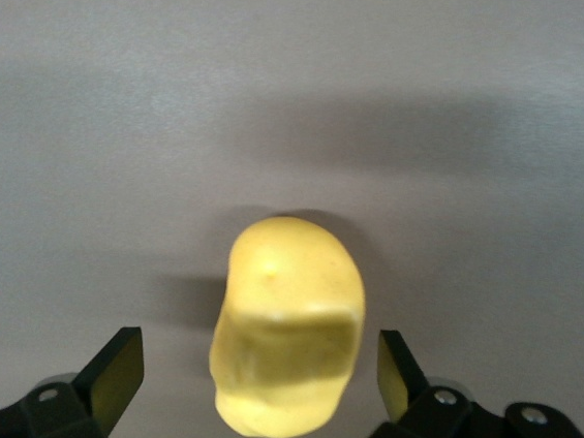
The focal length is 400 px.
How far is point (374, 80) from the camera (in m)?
0.160
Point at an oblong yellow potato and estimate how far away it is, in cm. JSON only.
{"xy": [286, 341], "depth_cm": 13.6}
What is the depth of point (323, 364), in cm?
14.0
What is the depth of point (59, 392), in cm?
10.5
